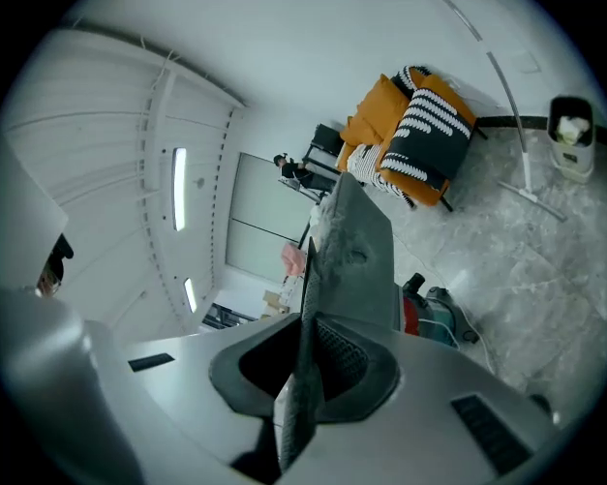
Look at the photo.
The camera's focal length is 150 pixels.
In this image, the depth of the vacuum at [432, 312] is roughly 0.40 m.
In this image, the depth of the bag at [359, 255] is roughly 0.13 m.
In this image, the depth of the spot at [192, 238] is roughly 2.89 m.
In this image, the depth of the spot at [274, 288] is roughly 4.94 m.
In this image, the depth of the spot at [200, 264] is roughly 3.58 m.
